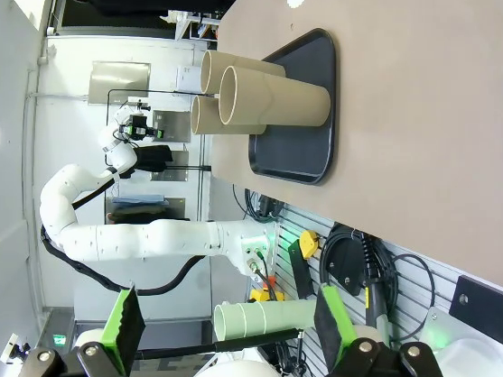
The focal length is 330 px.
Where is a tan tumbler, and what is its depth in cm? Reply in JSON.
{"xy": [254, 96], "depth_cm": 43.1}
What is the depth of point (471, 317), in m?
0.343
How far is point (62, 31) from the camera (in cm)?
359.1
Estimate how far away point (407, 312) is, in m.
0.486
